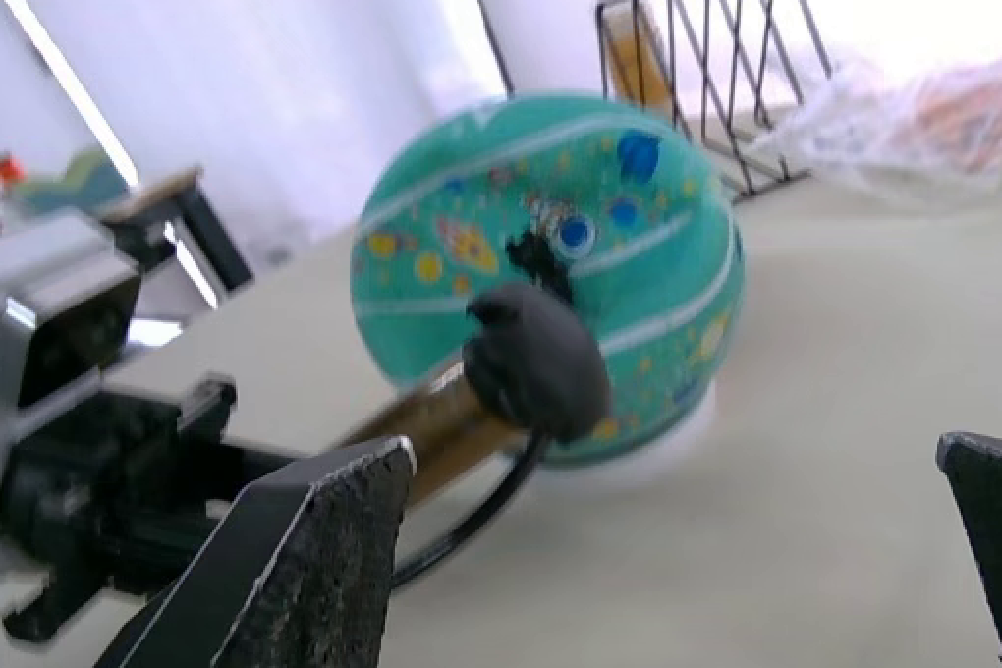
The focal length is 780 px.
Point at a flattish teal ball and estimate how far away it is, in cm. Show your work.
Location: (594, 173)
Edges: (382, 176), (723, 351)
Apparent size = sqrt((723 - 382)^2 + (351 - 176)^2) = 383 px
Actual size: about 17.8 cm
Distance = focal length * actual size / apparent size = 780 * 17.8 / 383 = 36.3 cm
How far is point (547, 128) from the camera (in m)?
0.335
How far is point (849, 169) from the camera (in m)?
0.521
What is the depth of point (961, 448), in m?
0.100
